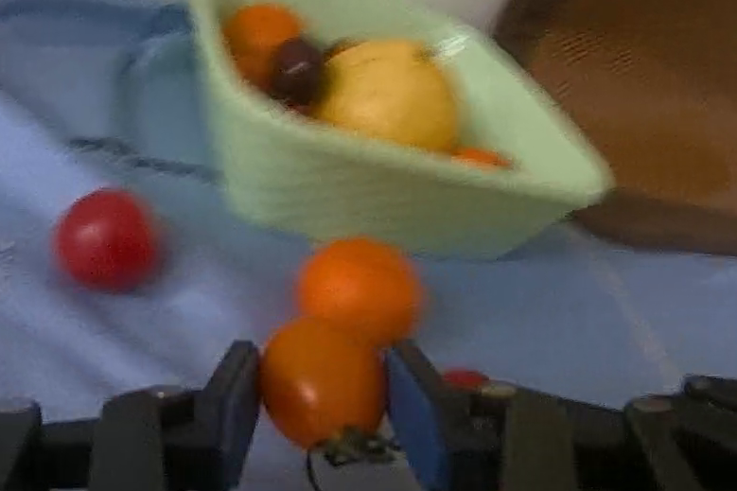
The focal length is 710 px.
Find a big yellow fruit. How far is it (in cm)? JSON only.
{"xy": [386, 88], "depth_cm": 27.4}
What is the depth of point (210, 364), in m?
0.19
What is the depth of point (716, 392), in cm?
18.3
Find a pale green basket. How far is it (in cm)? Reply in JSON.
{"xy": [291, 173], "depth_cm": 23.4}
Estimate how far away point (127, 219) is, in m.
0.19
